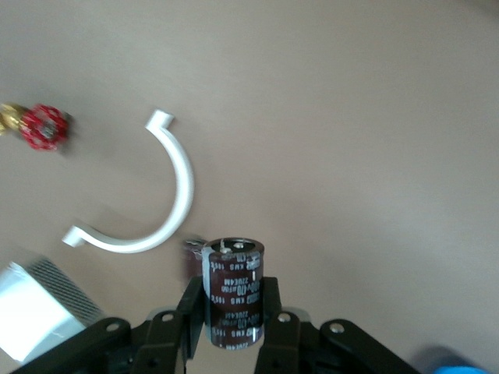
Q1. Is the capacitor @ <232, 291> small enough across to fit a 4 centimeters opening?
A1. Yes.

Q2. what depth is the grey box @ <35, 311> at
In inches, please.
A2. 14.1 inches.

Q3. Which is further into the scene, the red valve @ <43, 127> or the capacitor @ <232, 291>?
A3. The red valve.

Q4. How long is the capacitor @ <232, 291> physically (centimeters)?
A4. 5.2 centimeters.

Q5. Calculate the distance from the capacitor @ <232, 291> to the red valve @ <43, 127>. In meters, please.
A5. 0.312 meters.

